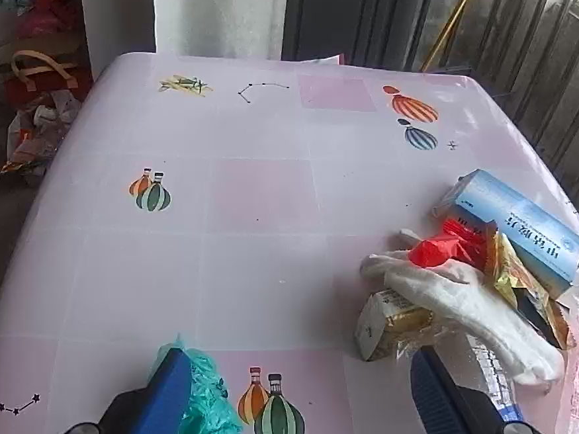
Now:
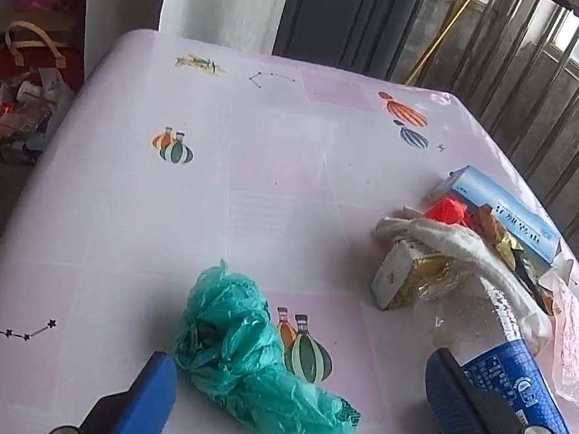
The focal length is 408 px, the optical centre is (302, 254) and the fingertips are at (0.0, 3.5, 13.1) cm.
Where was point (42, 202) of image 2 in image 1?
[25, 270]
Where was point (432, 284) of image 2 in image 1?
[414, 338]
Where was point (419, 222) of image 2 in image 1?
[398, 268]
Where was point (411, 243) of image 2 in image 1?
[386, 295]
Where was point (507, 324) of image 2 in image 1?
[494, 386]
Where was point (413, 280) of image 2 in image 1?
[391, 335]
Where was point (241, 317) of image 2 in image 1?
[188, 404]
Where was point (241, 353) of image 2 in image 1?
out of view
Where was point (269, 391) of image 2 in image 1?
out of view
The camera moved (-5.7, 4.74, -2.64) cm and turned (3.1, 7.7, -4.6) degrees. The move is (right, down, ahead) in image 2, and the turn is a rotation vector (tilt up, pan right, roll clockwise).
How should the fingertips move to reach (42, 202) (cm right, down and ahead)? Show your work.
Match in image 1: (25, 270)
Lens distortion: too large to triangulate
Estimated depth ≈ 26.3 cm
Right of the camera ≈ -19.9 cm
Down from the camera ≈ -4.0 cm
From the fingertips = (right, down, depth) − fingertips = (-19.9, -4.0, 26.3) − (0.0, 3.5, 13.1) = (-19.9, -7.5, 13.2) cm
Would closing now pinch that exact spot? no
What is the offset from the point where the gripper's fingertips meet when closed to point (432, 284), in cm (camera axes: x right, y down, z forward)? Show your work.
Match in image 1: (414, 338)
Lens distortion: small
With the camera's turn undone = (414, 338) rotated by (-3.1, -7.7, 4.6) degrees = (350, 365)
Parallax in x = 350 − 432 = -82 px
Pixels from centre = 350 − 302 = 48 px
Depth = (focal length × move right − pixels from centre × move ahead) ÷ parallax = (408 × (-5.7) − 48 × (-2.64)) ÷ (-82) = (-2325.6 − (-126.72)) ÷ (-82) = -2198.88 ÷ (-82) = 26.8 cm
Right of the camera ≈ 8.8 cm
Down from the camera ≈ 2.1 cm
From the fingertips = (right, down, depth) − fingertips = (8.8, 2.1, 26.8) − (0.0, 3.5, 13.1) = (8.8, -1.4, 13.7) cm
Would closing now pinch that exact spot? no
